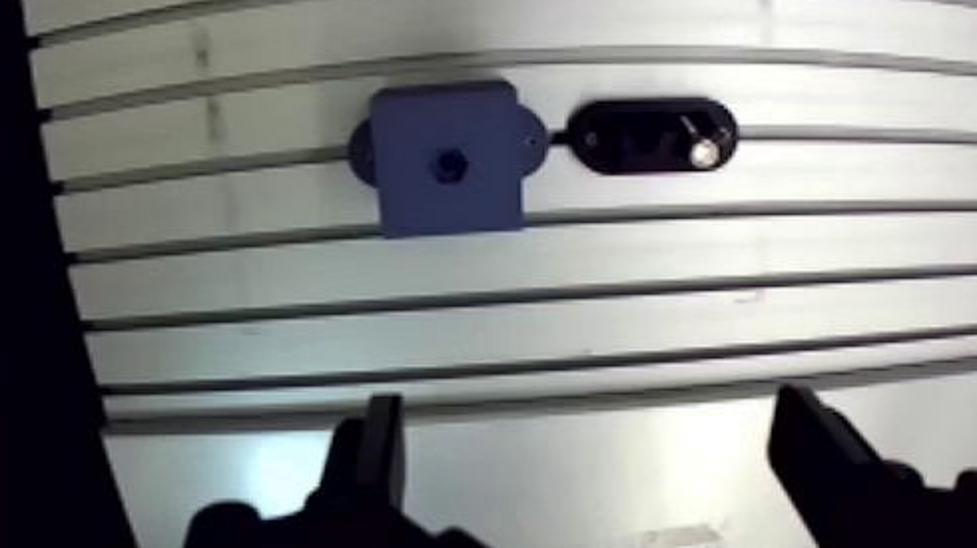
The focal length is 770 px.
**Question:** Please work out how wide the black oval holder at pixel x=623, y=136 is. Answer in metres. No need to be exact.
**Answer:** Close to 0.04 m.

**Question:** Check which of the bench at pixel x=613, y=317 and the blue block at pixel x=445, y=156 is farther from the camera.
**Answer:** The bench lies farther out.

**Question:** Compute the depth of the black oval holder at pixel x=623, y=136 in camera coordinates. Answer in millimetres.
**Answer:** 438 mm.

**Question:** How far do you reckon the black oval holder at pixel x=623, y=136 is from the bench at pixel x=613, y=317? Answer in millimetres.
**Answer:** ~121 mm

